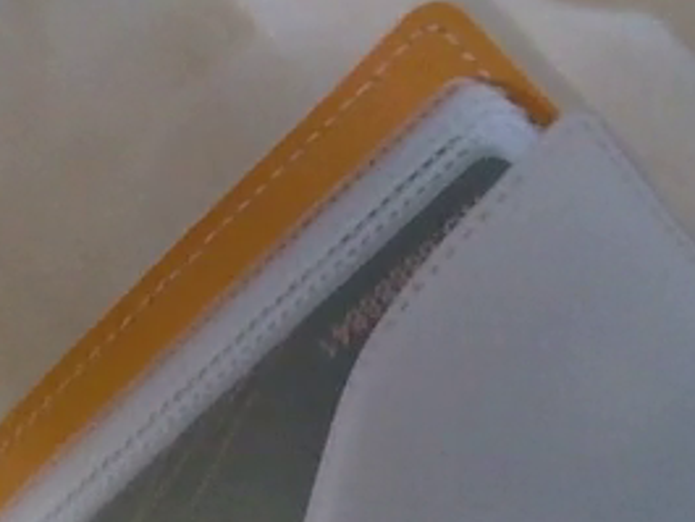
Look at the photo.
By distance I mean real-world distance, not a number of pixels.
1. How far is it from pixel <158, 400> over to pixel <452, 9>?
Approx. 62 mm
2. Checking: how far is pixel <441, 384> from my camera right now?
Approx. 118 mm
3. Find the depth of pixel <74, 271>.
Approx. 140 mm
